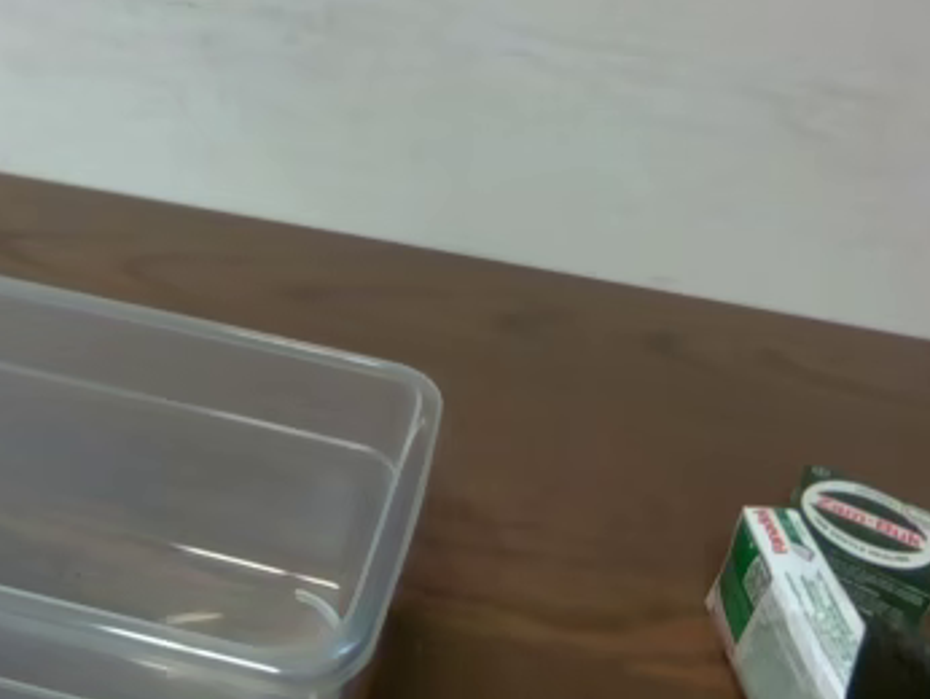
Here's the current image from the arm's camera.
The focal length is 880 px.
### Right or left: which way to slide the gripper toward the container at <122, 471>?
left

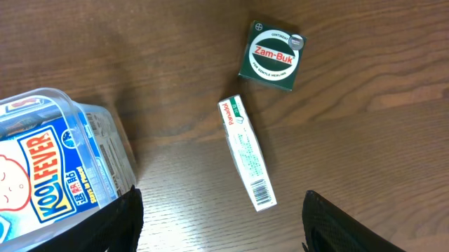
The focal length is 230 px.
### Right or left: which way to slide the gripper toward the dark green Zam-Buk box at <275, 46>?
right

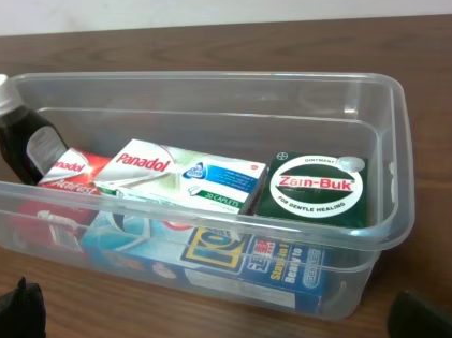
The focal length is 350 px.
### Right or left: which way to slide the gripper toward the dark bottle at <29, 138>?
left

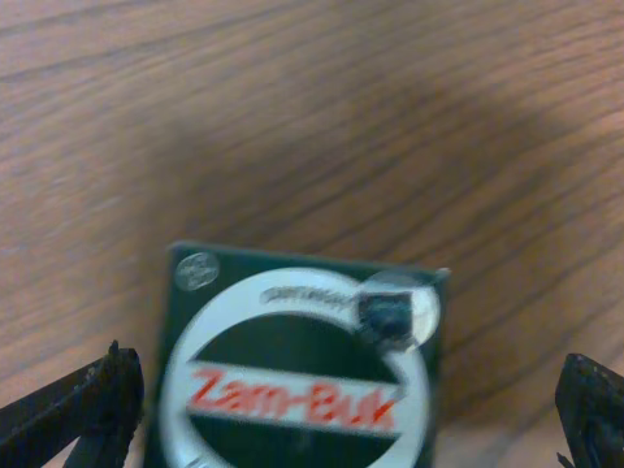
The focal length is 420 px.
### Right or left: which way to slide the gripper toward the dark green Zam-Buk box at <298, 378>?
left

